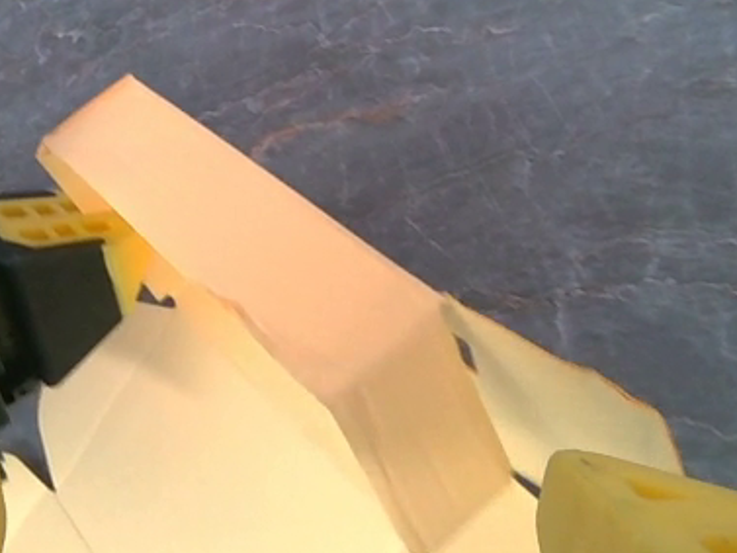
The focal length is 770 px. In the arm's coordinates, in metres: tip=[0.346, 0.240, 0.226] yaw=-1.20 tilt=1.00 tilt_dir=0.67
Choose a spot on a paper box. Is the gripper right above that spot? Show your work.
Paper box: pixel (280, 440)
Going straight down, the gripper lands at: (450, 536)
Error right in the picture ≈ -0.084 m
Error up in the picture ≈ 0.043 m
Picture right, in the arm's axes = (cos(yaw), sin(yaw)) = (cos(-1.20), sin(-1.20)) = (0.362, -0.932)
Picture up, in the arm's axes = (-sin(yaw), cos(yaw)) = (0.932, 0.362)
Move = error right · picture right + error up · picture up = -0.084 · (0.362, -0.932) + 0.043 · (0.932, 0.362) = (0.010, 0.094) m
New position = tip + move = (0.346, 0.240) + (0.010, 0.094) = (0.356, 0.334) m
Length of the move = √(0.010² + 0.094²) = 0.095 m
Lined up (within 0.02 m)? 0.095 ≥ 0.02, so no
